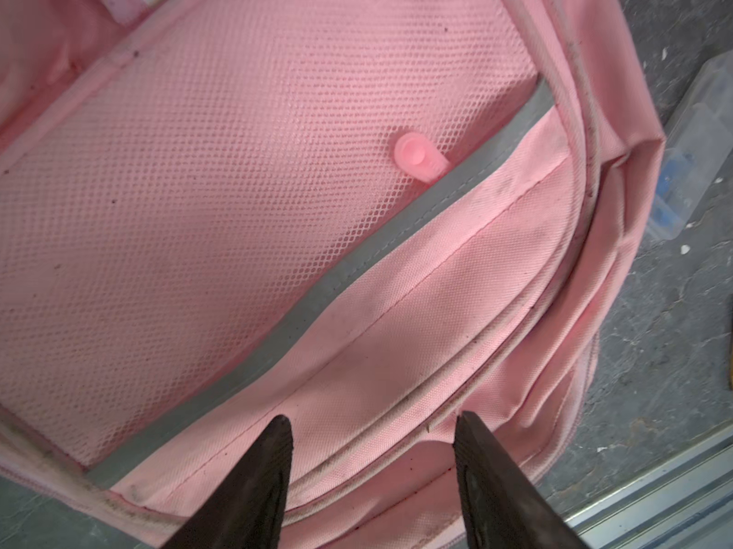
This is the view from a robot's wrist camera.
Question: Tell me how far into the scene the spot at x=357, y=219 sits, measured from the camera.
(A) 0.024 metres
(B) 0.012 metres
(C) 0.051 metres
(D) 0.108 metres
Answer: D

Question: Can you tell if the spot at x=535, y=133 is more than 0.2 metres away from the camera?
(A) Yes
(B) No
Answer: B

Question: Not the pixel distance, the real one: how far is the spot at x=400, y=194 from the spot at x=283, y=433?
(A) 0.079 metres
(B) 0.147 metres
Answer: A

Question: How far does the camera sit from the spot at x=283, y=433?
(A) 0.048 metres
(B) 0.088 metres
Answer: B

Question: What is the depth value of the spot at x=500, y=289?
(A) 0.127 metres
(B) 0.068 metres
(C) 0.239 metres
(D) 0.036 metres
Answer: A

